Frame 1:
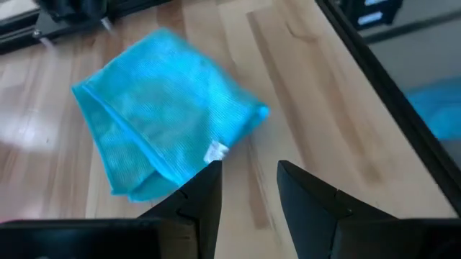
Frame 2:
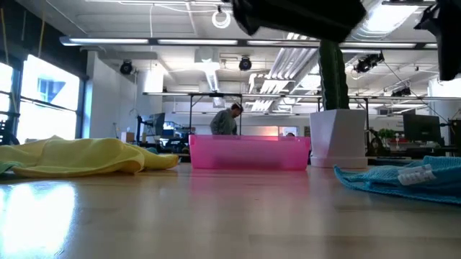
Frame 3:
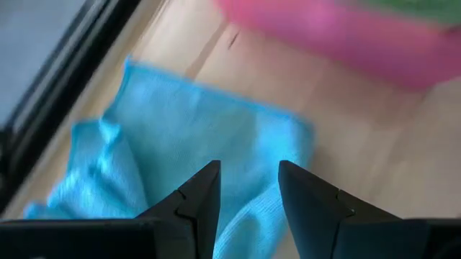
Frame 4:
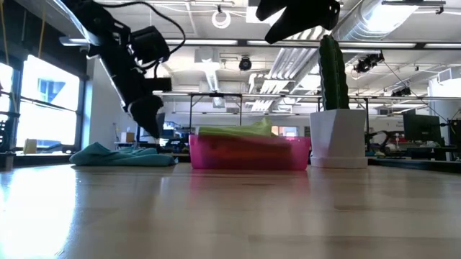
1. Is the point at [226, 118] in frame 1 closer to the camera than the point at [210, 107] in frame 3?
nope
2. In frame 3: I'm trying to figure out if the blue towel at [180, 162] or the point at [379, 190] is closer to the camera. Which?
the point at [379, 190]
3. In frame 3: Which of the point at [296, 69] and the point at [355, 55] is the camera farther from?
the point at [296, 69]
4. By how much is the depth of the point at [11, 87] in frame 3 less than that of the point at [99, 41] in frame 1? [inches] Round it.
5 inches
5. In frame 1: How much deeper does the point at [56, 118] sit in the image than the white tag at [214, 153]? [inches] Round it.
around 4 inches
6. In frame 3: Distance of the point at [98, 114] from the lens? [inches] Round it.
around 8 inches
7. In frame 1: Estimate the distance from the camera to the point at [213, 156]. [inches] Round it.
around 8 inches
